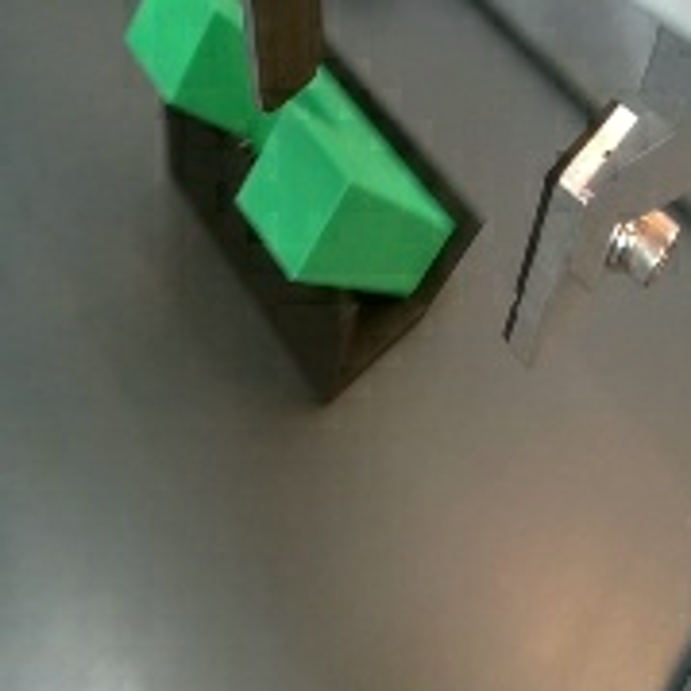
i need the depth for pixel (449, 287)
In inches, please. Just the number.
11.4
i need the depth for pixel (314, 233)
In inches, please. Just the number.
7.2
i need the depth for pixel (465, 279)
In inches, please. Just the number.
11.6
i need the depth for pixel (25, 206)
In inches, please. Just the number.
10.5
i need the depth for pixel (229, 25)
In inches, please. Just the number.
8.1
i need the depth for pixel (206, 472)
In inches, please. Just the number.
9.1
